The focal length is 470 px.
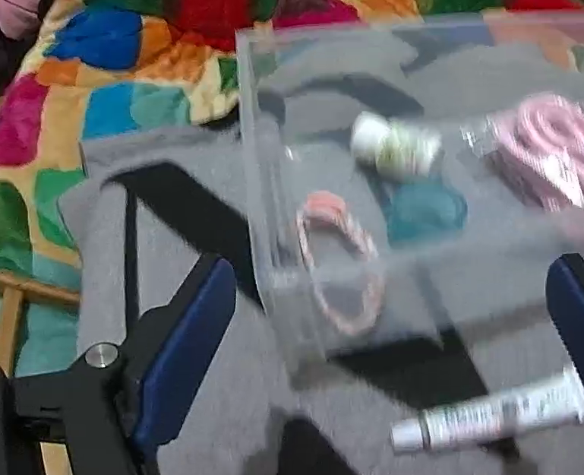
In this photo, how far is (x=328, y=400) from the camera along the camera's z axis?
0.194m

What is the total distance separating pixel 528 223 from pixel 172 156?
22.4cm

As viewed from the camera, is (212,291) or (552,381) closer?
(212,291)

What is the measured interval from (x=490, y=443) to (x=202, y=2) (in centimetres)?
62.3

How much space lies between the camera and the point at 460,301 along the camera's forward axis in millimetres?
186

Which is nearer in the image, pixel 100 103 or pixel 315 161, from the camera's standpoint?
pixel 315 161

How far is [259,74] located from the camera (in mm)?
257

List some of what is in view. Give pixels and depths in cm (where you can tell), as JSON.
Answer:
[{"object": "tube", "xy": [490, 417], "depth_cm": 16.7}, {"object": "clear box", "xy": [270, 178]}]

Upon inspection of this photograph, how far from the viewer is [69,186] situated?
43.5 cm

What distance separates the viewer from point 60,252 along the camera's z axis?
0.410 metres

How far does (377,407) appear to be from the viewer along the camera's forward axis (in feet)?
0.621

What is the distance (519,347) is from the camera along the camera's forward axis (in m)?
0.195

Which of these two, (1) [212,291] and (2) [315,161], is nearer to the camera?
(1) [212,291]

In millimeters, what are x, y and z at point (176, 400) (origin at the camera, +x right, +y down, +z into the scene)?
(-23, 32, 86)

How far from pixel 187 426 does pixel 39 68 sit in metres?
0.503

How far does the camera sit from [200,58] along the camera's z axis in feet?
1.941

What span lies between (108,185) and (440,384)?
22.9 cm

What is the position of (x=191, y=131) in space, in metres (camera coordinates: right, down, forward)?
(-0.109, -0.107, 0.482)
